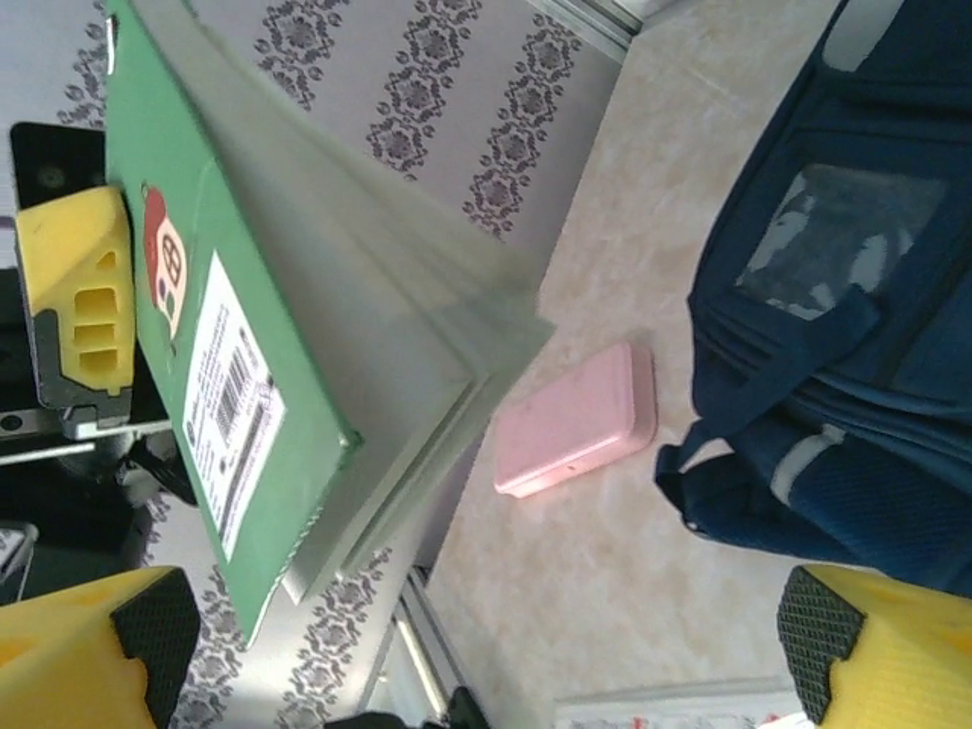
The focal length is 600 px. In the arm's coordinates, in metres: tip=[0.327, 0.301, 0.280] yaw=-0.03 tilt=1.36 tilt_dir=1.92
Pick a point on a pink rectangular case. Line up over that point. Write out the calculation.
Pink rectangular case: pixel (576, 419)
Spot straight below the gripper: right of the picture
Offset right in the picture ≈ -0.239 m
Offset up in the picture ≈ 0.259 m
Picture right, in the arm's axes = (cos(yaw), sin(yaw)) = (cos(-0.03), sin(-0.03)) = (1.000, -0.030)
Picture up, in the arm's axes = (-sin(yaw), cos(yaw)) = (0.030, 1.000)
Move = offset right * picture right + offset up * picture up = -0.239 * (1.000, -0.030) + 0.259 * (0.030, 1.000) = (-0.231, 0.266) m
New position = tip + move = (0.327, 0.301) + (-0.231, 0.266) = (0.096, 0.567) m
Distance to move = sqrt((-0.231)^2 + 0.266^2) = 0.352 m
Lined up before moving (within 0.02 m)? 0.352 >= 0.02, so no
